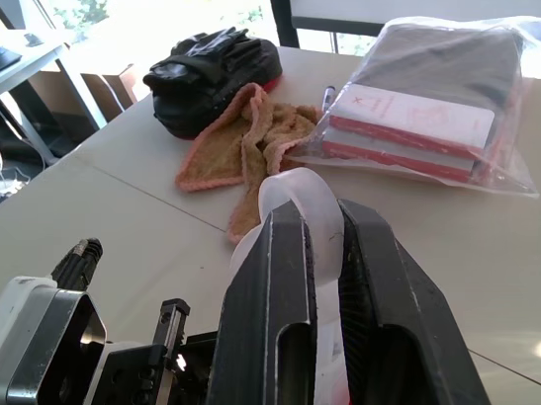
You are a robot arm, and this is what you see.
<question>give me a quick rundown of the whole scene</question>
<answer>A gripper is holding a curved, translucent white strip or ring above a light tabletop. Behind it are a crumpled brown cloth, a dark shiny pouch-like item and a clear plastic bag with red and white boxes inside. Bright windows and another table are in the background.</answer>
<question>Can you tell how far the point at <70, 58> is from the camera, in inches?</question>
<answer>50.7</answer>
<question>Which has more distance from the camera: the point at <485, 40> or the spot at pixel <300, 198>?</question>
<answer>point at <485, 40></answer>
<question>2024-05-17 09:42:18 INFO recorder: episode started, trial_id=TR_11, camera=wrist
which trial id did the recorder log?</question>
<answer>The recorder logged trial id TR_11.</answer>
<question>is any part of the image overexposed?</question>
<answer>Yes, the window area at the top is blown out by bright daylight.</answer>
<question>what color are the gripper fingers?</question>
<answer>Black, with some worn edges</answer>
